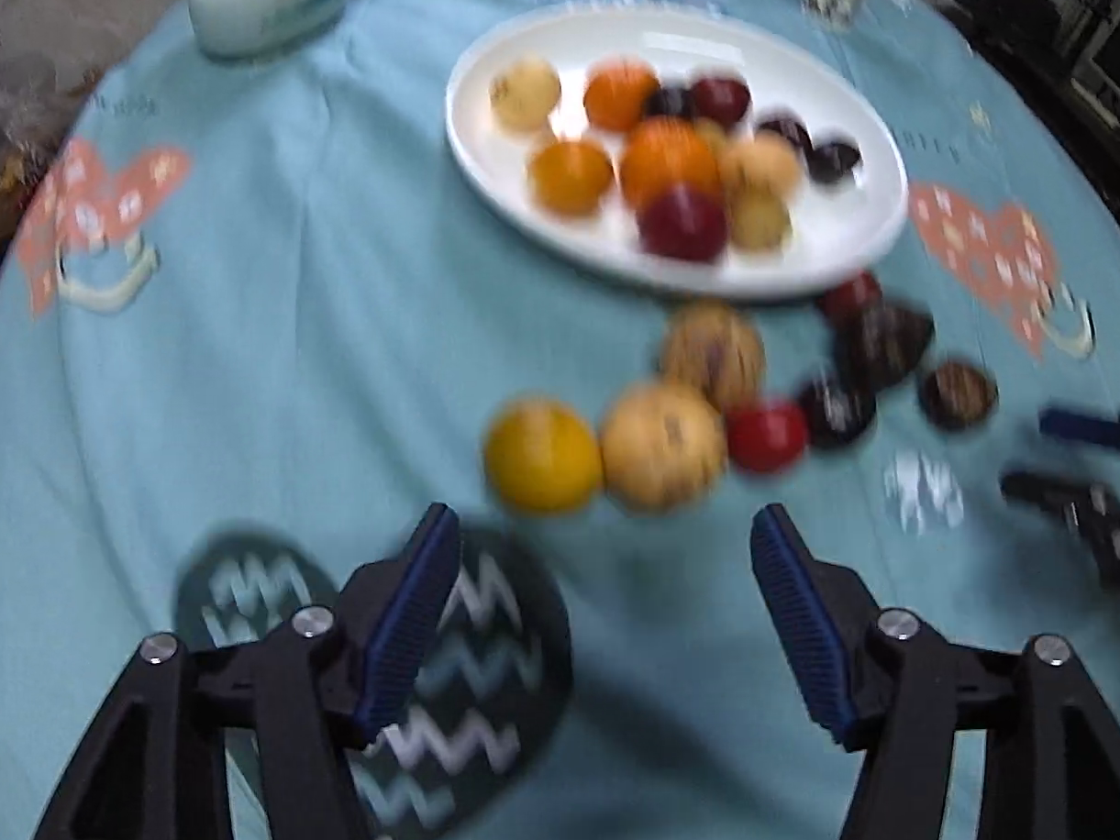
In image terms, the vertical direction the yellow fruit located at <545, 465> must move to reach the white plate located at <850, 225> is up.
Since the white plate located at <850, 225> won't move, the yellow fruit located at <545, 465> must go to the right in the image to meet it.
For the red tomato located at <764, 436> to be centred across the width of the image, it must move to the left.
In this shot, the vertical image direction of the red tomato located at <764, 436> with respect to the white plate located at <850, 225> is down.
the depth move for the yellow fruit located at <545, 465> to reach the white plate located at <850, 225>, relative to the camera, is farther
